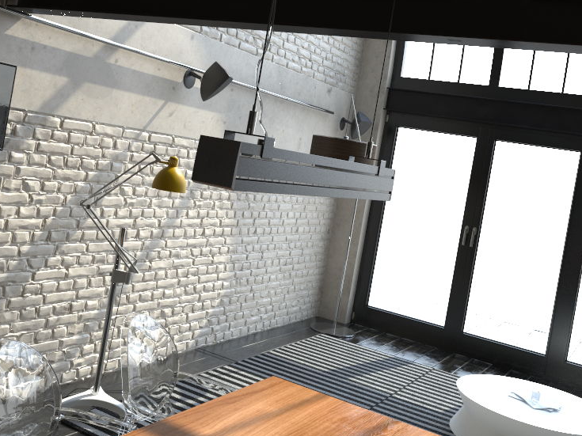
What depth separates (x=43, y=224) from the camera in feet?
13.9

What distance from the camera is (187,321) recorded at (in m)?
5.75

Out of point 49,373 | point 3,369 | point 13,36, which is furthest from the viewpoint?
point 13,36

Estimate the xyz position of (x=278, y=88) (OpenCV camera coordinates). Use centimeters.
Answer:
(-11, -117, 626)

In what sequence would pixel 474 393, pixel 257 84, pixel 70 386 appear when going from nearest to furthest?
pixel 257 84 → pixel 70 386 → pixel 474 393

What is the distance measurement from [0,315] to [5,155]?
0.94 metres

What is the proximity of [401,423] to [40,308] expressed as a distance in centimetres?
244

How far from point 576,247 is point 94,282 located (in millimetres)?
4574

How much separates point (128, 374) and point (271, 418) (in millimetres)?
605

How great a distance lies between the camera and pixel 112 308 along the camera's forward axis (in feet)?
13.6

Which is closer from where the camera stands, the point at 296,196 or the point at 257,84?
the point at 257,84

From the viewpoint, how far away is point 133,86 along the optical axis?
15.2 feet

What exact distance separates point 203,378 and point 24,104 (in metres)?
1.88

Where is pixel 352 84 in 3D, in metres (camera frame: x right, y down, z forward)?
(0.68, -1.47, 7.63)

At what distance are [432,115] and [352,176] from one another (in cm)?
536

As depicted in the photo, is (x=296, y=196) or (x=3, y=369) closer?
(x=3, y=369)

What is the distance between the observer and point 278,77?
623 centimetres

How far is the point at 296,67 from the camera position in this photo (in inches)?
255

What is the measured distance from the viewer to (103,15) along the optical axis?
3.39 metres

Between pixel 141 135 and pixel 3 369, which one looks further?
pixel 141 135

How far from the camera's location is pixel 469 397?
4917 millimetres

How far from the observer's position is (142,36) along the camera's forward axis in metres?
4.59

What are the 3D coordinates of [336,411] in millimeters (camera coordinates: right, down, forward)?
(183, 782, 2939)
